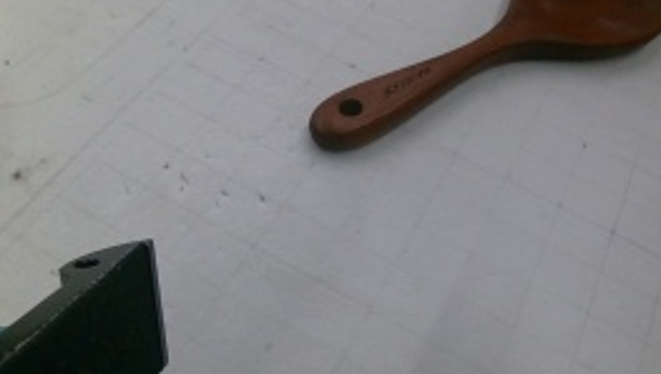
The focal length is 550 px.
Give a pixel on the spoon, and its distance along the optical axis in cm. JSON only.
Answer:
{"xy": [503, 33], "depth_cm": 25.0}

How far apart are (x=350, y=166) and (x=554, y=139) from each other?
9.3cm

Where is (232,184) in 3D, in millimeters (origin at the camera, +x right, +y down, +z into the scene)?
(-37, -1, 213)

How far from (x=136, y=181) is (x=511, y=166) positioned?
0.149 m

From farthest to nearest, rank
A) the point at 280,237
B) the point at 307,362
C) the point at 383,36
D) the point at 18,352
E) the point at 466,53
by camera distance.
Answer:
the point at 383,36
the point at 466,53
the point at 280,237
the point at 307,362
the point at 18,352

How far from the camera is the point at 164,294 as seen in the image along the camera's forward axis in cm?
18.7

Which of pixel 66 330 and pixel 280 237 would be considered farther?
pixel 280 237

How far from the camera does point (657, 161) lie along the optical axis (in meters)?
0.234

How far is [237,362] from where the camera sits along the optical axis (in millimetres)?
176

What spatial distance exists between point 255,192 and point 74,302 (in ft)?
0.456

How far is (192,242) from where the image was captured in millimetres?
198

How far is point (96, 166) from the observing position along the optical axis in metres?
0.213

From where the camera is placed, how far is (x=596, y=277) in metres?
0.201

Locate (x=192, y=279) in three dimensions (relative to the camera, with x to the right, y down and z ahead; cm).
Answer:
(-4.7, 3.2, 19.0)

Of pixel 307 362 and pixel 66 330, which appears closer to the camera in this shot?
pixel 66 330

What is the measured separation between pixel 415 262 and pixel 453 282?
0.016m

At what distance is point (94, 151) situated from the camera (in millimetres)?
217

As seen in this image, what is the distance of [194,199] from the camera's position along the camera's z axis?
208 millimetres
